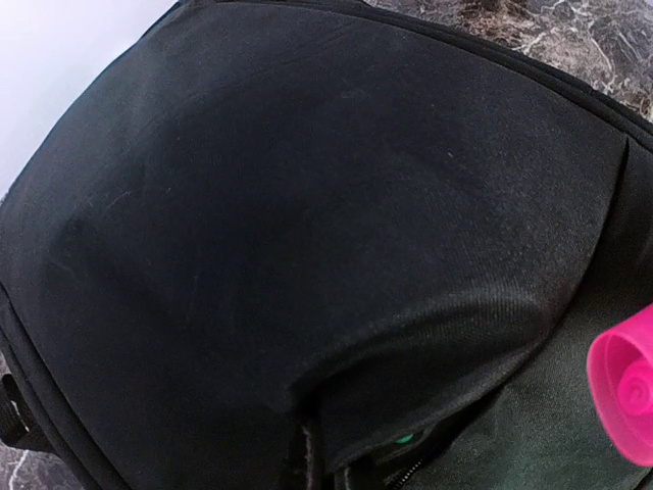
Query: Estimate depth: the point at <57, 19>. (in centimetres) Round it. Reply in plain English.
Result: The z-distance from the camera to the point at <57, 19> is 26 cm.
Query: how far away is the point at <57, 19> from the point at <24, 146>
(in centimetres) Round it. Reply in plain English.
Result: The Euclidean distance from the point at <24, 146> to the point at <57, 19> measures 16 cm.
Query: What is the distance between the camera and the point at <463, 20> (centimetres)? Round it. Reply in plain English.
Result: Looking through the camera, the point at <463, 20> is about 25 cm away.
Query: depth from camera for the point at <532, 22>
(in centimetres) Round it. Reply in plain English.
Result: The camera sees the point at <532, 22> at a depth of 24 cm.
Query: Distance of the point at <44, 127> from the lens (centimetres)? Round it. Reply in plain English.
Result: From the viewpoint of this photo, the point at <44, 127> is 33 cm away.
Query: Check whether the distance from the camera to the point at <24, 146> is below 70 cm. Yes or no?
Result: yes
